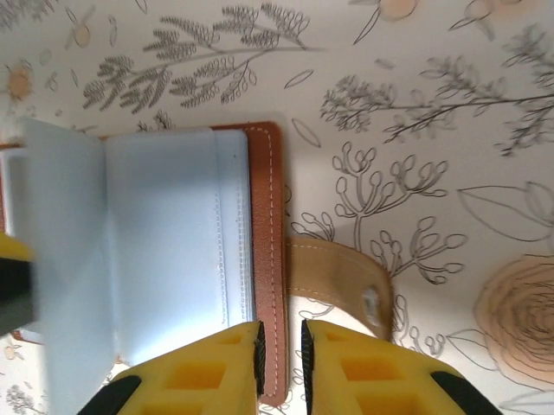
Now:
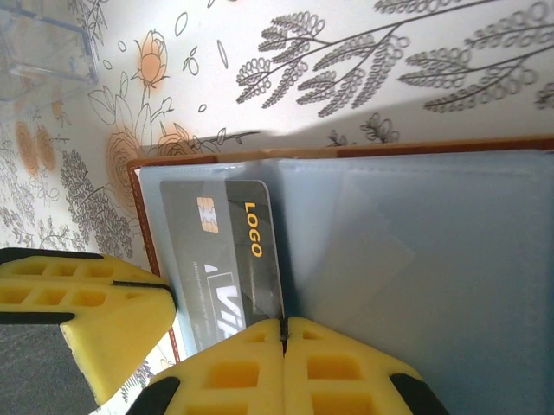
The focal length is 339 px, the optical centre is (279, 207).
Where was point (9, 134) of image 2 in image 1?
out of view
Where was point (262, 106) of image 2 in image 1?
[99, 109]
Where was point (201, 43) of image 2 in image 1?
[59, 70]
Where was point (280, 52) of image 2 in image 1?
[109, 77]
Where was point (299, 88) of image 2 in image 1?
[120, 98]
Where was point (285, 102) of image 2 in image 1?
[113, 106]
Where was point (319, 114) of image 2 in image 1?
[132, 112]
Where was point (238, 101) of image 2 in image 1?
[84, 107]
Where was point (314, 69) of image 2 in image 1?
[129, 87]
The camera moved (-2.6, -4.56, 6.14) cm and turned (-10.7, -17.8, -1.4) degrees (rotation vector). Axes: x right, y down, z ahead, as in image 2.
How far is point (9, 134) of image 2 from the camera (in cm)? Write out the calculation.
Same point in image 1: out of view, so can't triangulate
Depth ≈ 26.5 cm
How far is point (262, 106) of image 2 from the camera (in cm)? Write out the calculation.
Same point in image 1: (99, 109)
Lens distortion: small
Corrected for the turn = (99, 109) rotated by (10.7, 17.8, 1.4) degrees = (214, 47)
Shift in y = 47 - 106 = -59 px
Pixels from centre = 47 - 207 = -160 px
Depth = (focal length · move down - pixels from centre · move ahead) / shift = (339 · (-4.56) - (-160) · 6.14) / (-59) = (-1545.84 - (-982.4)) / (-59) = -563.44 / (-59) = 9.5 cm
